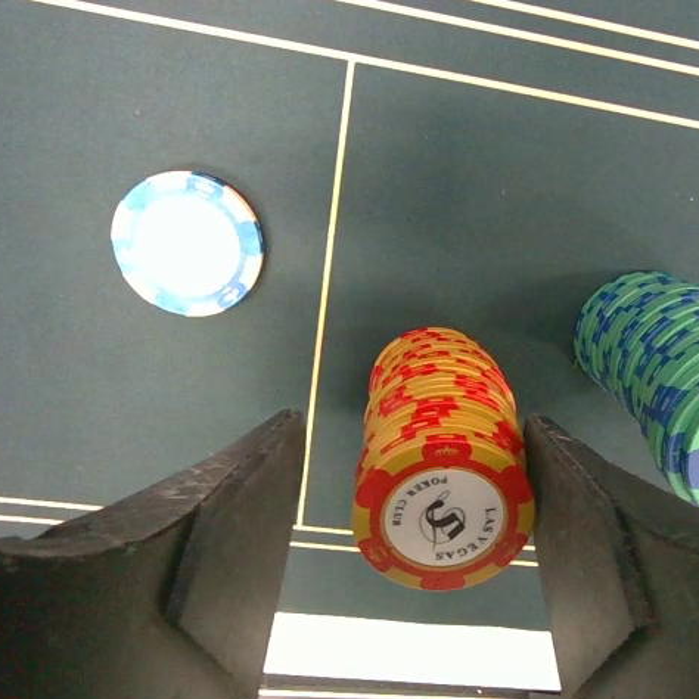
Q1. What width must the gripper clear to close on the white-blue chip?
A1. approximately 4.0 cm

